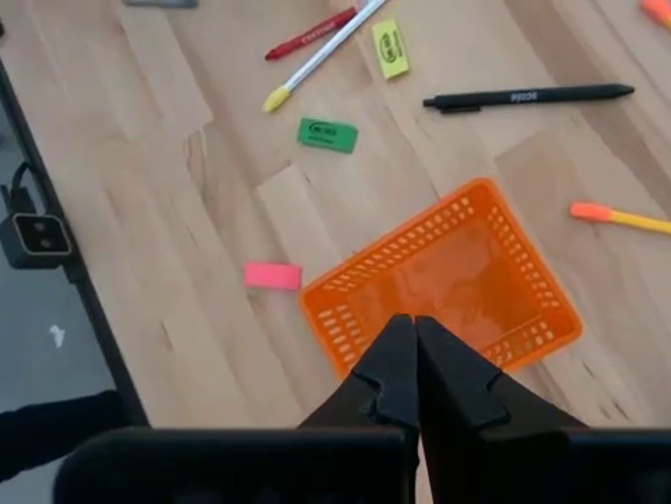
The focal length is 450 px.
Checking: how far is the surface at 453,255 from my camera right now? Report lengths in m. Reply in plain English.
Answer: In this image, the depth of the surface at 453,255 is roughly 0.335 meters.
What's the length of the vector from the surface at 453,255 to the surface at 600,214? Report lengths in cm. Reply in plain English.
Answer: Straight-line distance, the surface at 453,255 to the surface at 600,214: 10.4 centimeters.
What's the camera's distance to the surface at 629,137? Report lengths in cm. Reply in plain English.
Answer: From where the picture was taken, the surface at 629,137 is about 29.4 centimeters away.
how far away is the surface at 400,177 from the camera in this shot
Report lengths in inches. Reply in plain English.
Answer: Looking through the camera, the surface at 400,177 is about 13.9 inches away.
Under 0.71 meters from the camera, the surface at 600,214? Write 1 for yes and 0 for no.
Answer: 1
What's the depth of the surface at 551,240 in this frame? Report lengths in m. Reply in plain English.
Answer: In this image, the depth of the surface at 551,240 is roughly 0.311 meters.
